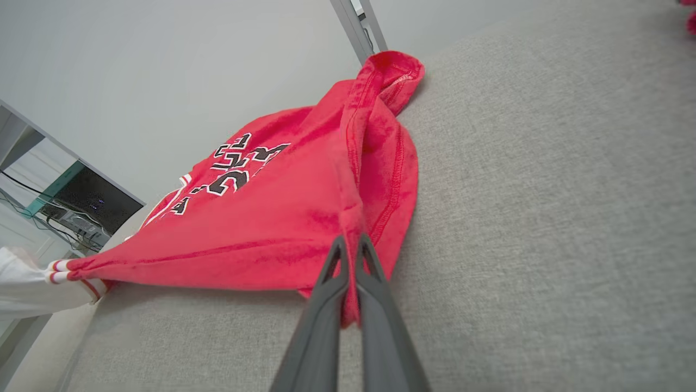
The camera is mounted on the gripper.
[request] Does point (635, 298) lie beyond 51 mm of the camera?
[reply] Yes
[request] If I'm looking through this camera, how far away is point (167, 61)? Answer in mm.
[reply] The depth is 642 mm.
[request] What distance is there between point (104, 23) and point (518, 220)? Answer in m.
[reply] Close to 0.909 m.
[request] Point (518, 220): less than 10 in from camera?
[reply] Yes
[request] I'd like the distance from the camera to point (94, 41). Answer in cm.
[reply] Close to 61.4 cm.
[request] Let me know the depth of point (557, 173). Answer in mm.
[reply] Around 137 mm.
